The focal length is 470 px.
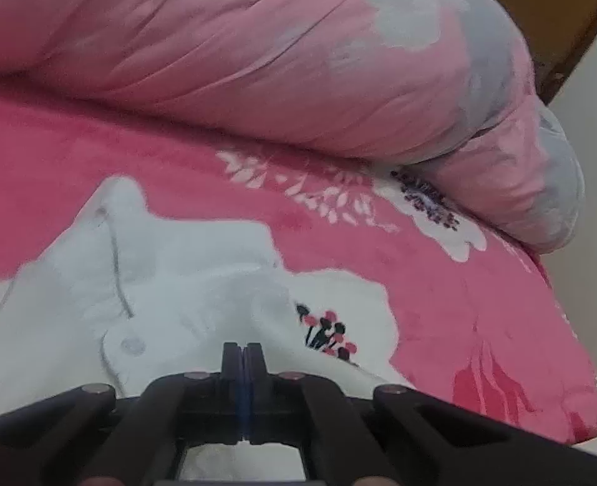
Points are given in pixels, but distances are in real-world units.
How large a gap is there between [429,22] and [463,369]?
300 millimetres

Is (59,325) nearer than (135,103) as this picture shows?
Yes

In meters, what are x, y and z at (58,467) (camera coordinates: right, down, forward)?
(-0.039, 0.037, 0.063)

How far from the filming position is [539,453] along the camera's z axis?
6.8 cm

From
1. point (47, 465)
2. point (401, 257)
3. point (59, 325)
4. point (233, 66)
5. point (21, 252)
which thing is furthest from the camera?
point (401, 257)

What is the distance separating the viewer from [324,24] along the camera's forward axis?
0.33 meters

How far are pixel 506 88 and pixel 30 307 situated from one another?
0.54 metres

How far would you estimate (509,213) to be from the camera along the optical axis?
2.064 ft

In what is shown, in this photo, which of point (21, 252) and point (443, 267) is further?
point (443, 267)

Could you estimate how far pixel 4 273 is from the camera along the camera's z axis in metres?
0.17

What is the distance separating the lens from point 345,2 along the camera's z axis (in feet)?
1.09

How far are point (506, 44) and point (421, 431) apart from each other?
1.644ft

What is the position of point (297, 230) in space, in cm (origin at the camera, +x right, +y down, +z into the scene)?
(0.0, -0.8, 31.4)

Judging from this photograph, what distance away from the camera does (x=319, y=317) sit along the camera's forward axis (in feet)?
0.86

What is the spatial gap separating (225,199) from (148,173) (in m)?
0.05

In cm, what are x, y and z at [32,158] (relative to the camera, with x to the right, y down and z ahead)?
(-14.0, -4.5, 21.5)

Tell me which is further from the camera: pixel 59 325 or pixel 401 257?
pixel 401 257

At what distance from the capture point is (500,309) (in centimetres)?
47.7

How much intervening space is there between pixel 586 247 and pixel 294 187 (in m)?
1.41

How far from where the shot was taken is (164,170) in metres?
0.27

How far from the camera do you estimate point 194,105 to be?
12.06 inches

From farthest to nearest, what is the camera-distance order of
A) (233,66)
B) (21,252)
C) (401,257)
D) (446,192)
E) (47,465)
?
(446,192), (401,257), (233,66), (21,252), (47,465)

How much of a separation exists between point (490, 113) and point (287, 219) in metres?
0.33
